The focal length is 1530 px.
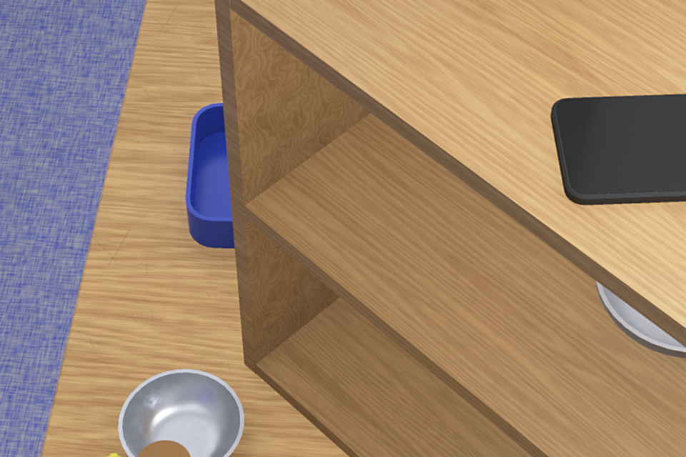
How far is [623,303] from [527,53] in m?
0.211

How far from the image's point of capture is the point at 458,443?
116.0 cm

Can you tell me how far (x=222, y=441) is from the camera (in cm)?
116.6

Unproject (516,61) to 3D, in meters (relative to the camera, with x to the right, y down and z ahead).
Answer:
(0.097, -0.094, 0.856)

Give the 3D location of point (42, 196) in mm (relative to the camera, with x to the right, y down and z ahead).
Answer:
(-424, -45, 2153)

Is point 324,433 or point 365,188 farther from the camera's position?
point 324,433

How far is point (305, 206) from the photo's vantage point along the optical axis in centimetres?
104.6

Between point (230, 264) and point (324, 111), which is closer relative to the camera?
point (324, 111)

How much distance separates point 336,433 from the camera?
3.819 feet

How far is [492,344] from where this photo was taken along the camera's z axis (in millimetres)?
977

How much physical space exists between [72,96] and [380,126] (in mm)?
1262

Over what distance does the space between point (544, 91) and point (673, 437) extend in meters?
0.242

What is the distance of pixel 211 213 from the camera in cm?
131.0

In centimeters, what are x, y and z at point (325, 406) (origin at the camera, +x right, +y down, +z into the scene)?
(-1.4, 13.8, 117.9)

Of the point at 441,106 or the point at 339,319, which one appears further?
the point at 339,319

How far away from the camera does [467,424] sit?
3.837ft

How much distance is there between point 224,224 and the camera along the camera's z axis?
4.151 feet

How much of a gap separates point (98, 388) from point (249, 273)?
0.183 m

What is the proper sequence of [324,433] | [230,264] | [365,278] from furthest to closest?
[230,264] > [324,433] > [365,278]

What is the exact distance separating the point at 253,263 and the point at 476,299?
18.6 centimetres

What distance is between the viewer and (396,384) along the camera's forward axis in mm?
1192

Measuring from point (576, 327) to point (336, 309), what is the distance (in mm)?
295

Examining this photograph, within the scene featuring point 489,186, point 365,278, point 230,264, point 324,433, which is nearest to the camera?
point 489,186
